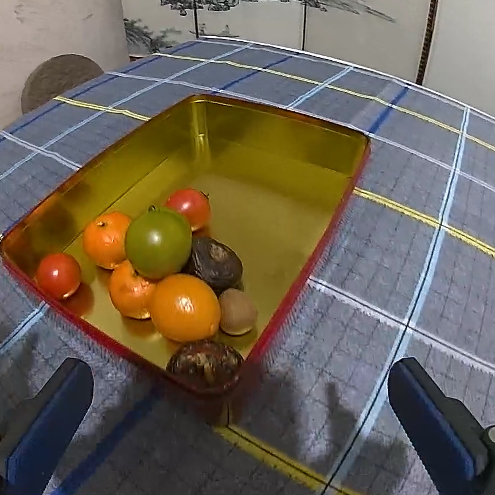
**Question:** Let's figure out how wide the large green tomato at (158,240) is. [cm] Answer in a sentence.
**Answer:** From the image, the width of the large green tomato at (158,240) is estimated at 3.6 cm.

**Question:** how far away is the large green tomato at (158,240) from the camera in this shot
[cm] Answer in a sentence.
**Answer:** Seen from the camera, the large green tomato at (158,240) lies at a depth of 17.8 cm.

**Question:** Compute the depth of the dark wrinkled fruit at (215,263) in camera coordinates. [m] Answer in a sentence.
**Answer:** The dark wrinkled fruit at (215,263) is at a depth of 0.203 m.

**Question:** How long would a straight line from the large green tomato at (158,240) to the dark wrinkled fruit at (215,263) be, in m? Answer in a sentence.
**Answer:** The distance separating the large green tomato at (158,240) and the dark wrinkled fruit at (215,263) is roughly 0.040 m.

